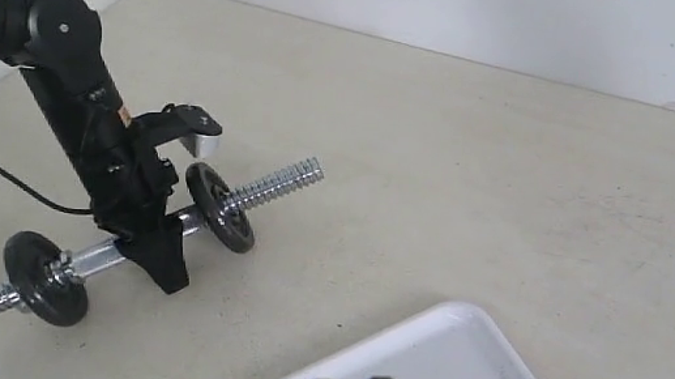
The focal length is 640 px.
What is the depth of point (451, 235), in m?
0.574
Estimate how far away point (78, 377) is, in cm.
55.6
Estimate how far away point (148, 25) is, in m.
0.965
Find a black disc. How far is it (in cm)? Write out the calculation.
Location: (56, 303)
Edge pixels: (16, 235), (73, 324)
Span in the image = √((73 - 16)² + (324 - 235)²) = 106 px
True span ≈ 8.6 cm
Depth = focal length × true span / span in the image = 640 × 8.6 / 106 = 51.9 cm
